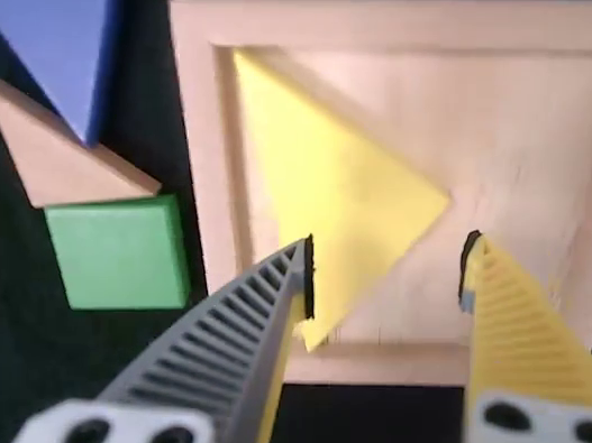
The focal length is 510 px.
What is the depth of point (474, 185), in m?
0.14
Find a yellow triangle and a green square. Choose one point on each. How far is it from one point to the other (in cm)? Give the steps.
Yellow triangle: at (339, 188), depth ≈ 14.5 cm
Green square: at (119, 250), depth ≈ 14.9 cm
Difference across the image ≈ 6.6 cm
Depth difference = 14.9 − 14.5 = 0.4 cm
Straight-line distance = √(difference across the image² + depth difference²) = √(6.6² + 0.4²) = 6.6 cm
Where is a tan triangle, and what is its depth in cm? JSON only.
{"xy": [62, 172], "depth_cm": 14.0}
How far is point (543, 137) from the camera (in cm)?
13.5
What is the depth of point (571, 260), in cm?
15.5
